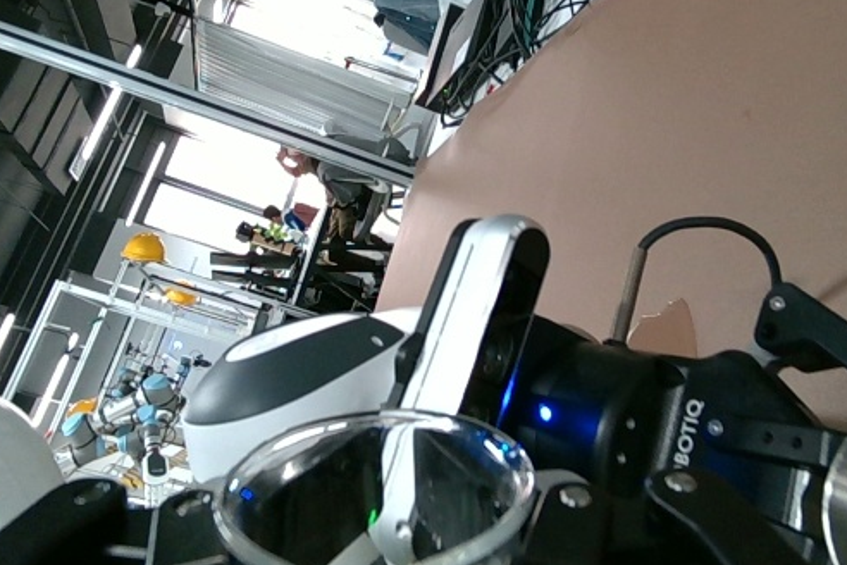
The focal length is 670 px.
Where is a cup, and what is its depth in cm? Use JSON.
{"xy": [379, 505], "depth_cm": 14.2}
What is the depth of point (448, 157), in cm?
118.4
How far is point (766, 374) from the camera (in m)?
0.21
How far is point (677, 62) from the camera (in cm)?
52.4
